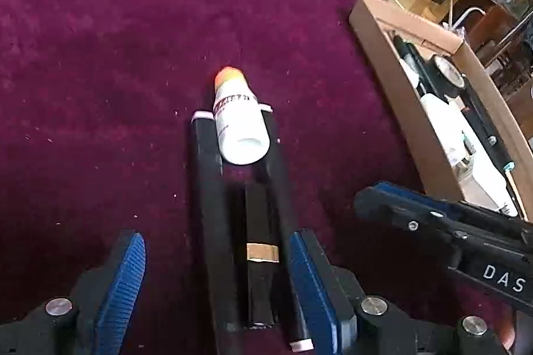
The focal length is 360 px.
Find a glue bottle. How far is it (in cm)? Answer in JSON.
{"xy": [238, 115], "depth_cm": 19.4}
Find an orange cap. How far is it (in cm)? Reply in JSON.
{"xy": [228, 73], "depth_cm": 22.6}
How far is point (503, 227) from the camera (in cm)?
15.7
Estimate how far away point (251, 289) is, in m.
0.151
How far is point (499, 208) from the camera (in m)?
0.241
